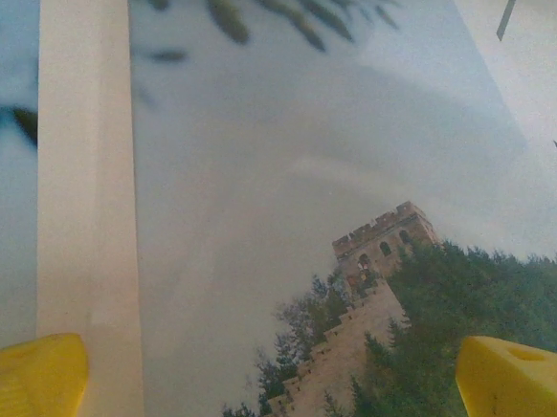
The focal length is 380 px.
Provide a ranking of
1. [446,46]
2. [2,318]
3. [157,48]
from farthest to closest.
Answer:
[446,46] → [157,48] → [2,318]

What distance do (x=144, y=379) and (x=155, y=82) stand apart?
0.288ft

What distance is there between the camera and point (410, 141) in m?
0.149

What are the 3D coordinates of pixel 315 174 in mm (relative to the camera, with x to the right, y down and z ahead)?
(13, -12, 131)

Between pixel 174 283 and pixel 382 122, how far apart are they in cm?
9.7

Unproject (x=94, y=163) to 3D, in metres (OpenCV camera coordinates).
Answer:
(-0.053, -0.013, 0.107)

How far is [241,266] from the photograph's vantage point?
11.4 cm

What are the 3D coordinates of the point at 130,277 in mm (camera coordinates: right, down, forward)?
(-41, 19, 103)

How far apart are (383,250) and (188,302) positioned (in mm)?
69

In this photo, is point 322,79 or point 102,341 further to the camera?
point 322,79

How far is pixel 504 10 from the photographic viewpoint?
0.192 meters

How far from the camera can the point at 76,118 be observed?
108 millimetres

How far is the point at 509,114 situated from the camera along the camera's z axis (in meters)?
0.173

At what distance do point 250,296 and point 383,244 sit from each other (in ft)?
0.169

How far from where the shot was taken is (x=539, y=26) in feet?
0.651

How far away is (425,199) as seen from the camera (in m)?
0.145

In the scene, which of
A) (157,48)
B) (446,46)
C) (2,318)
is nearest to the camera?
(2,318)

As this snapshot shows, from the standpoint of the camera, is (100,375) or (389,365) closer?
(100,375)

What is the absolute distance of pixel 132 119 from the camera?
0.373ft

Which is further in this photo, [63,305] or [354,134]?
[354,134]

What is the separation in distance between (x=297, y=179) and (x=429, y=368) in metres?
0.078

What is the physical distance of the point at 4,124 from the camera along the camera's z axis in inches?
3.97

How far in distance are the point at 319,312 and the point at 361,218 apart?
36 mm
